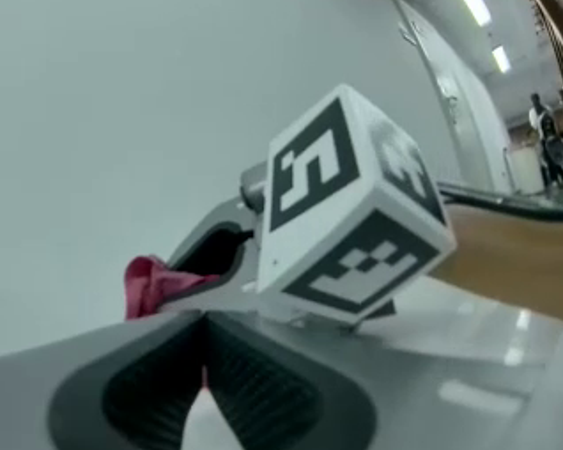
Is the surface at (x=248, y=82) at less than 16 inches from the camera? Yes or no?
Answer:
No
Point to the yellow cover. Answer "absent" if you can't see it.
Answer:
absent
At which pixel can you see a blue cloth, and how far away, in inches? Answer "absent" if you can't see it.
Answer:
absent
Tell me the distance from the viewpoint to the surface at (x=146, y=101). (Unit: inches)
Answer:
Approx. 20.3 inches
Please tell me the depth of the cloth as seen from the camera. (Unit: inches)
Answer "absent" if you can't see it.
Answer:
Approx. 7.5 inches
